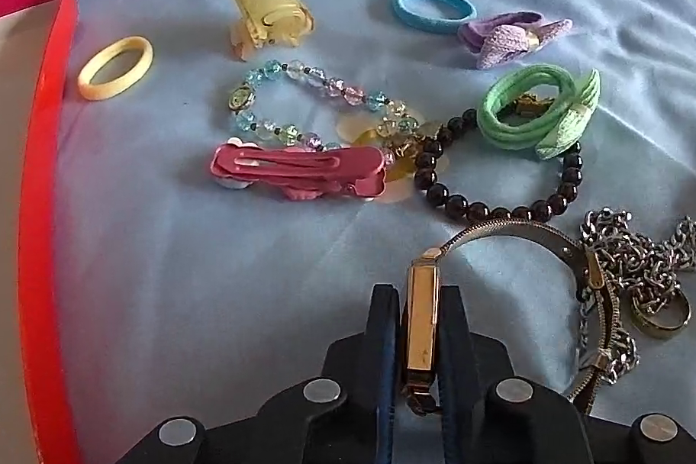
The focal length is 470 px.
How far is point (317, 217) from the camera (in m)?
0.15
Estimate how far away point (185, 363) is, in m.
0.11
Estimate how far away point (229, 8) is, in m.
0.21
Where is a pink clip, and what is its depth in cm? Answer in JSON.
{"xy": [302, 172], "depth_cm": 15.2}
